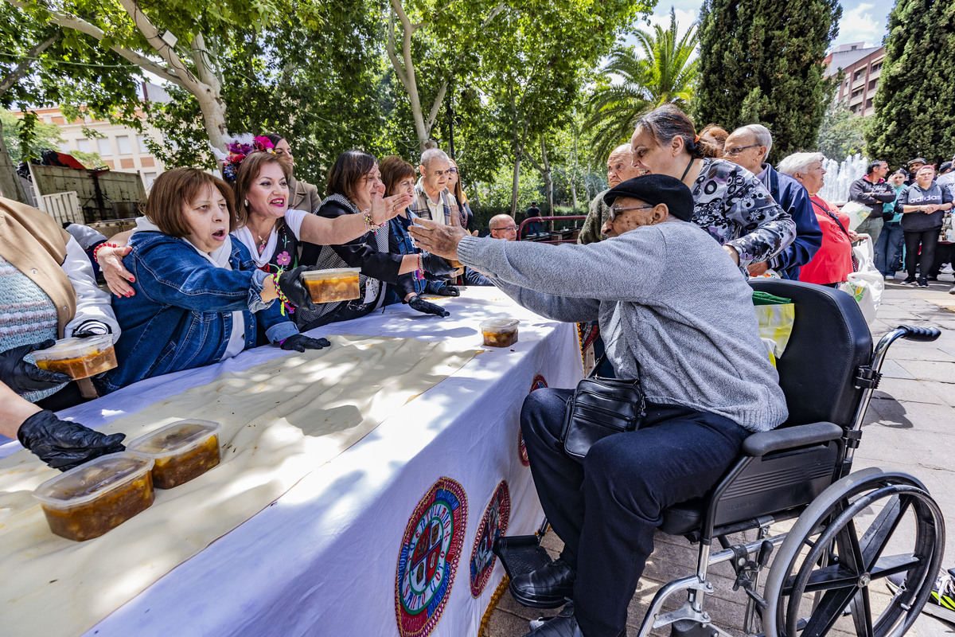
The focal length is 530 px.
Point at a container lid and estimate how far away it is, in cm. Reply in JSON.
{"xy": [92, 479], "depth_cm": 75.3}
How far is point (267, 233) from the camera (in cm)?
172.6
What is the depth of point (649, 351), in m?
1.19
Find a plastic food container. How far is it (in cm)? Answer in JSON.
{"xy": [96, 496], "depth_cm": 70.9}
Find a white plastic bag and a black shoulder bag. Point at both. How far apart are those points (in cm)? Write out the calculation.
White plastic bag: at (865, 282), depth ≈ 233.5 cm
Black shoulder bag: at (601, 411), depth ≈ 116.8 cm
Offset across the image ≈ 149.3 cm
Depth offset = 233.5 − 116.8 = 116.7 cm
Straight-line distance = √(offset across the image² + depth offset²) = √(149.3² + 116.7²) = 189.5 cm
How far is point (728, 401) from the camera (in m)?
1.12
